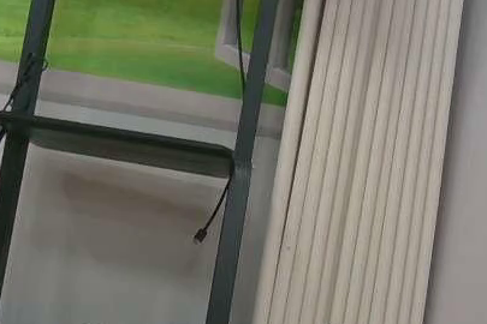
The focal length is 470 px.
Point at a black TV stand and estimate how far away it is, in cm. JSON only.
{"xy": [3, 227], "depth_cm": 107.3}
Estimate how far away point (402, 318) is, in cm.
104.3
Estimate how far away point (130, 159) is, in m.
1.080
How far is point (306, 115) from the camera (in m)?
1.054
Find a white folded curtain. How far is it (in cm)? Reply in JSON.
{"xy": [354, 142], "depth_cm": 105.5}
